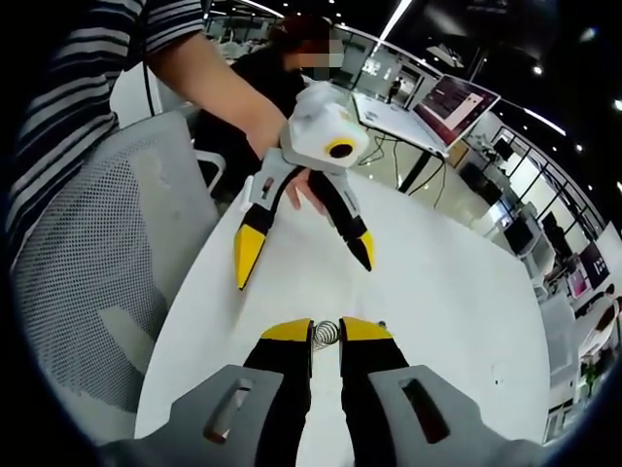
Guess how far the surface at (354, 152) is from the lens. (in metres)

0.191 m.

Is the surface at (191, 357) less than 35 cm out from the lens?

Yes.

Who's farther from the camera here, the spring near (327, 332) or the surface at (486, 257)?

The surface at (486, 257).

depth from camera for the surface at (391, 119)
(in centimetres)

49.2 cm.

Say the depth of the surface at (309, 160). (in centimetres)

19.5 cm.

